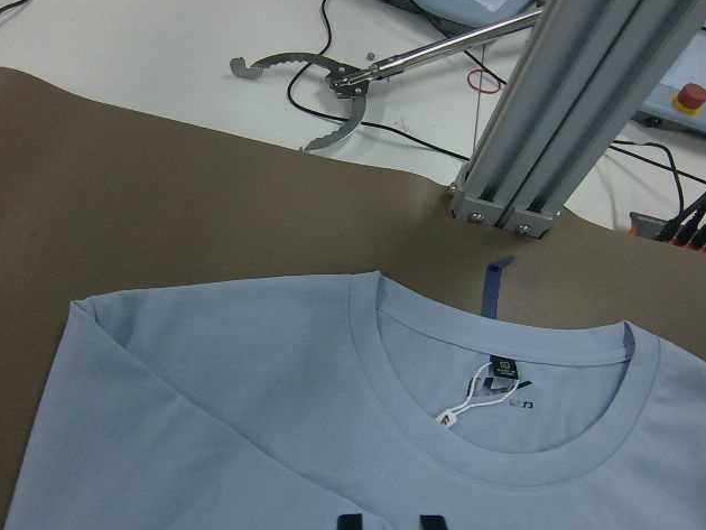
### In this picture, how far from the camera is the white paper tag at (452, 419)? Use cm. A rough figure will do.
Approximately 28 centimeters.

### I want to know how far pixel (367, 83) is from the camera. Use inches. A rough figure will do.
Somewhere near 22 inches.

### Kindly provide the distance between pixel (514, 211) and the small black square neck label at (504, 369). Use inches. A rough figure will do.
Somewhere around 4 inches.

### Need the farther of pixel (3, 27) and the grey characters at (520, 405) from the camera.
Pixel (3, 27) lies farther out.

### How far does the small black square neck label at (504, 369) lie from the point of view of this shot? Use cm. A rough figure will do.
30 centimeters.

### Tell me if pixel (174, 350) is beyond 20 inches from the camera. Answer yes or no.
No

